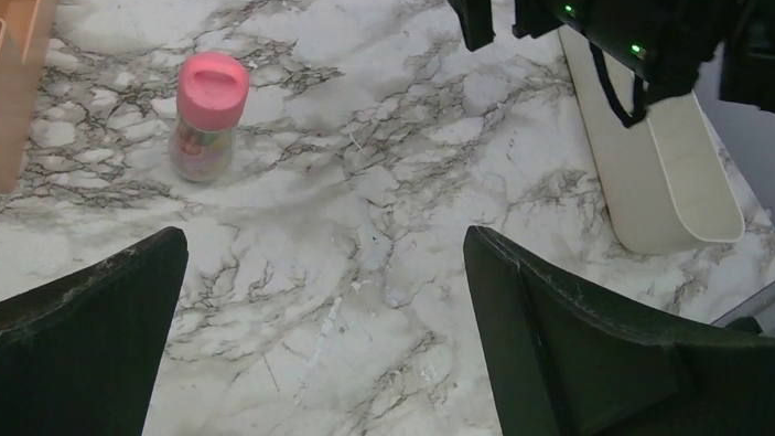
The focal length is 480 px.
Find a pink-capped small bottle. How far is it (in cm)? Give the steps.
Location: (214, 76)
Edge pixels: (177, 113), (239, 122)
Apparent size = sqrt((239 - 177)**2 + (122 - 113)**2) = 63 px
Physical size ~ 3.8 cm
Depth = focal length * physical size / apparent size = 480 * 3.8 / 63 = 29.0 cm
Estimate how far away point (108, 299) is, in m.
0.099
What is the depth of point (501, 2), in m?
0.615
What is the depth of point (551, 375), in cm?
9.1
